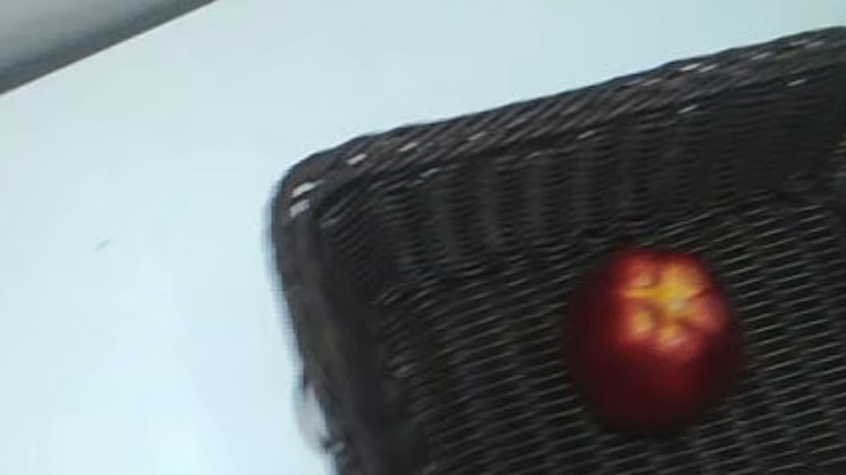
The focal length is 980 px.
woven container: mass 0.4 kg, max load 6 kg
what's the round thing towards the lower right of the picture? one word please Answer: apple
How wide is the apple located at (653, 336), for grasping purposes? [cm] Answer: 6.6 cm
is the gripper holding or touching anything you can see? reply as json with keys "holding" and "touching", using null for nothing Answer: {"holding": null, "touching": null}
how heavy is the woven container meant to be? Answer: it's listed as 0.4 kg.
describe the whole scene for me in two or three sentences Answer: a dark woven basket sits on a plain pale surface, running off the right and bottom of the picture. inside it is a shiny dark red apple with a yellowish star-shaped patch. the shot is tilted and a bit blurry, with a grey area in the top left corner.
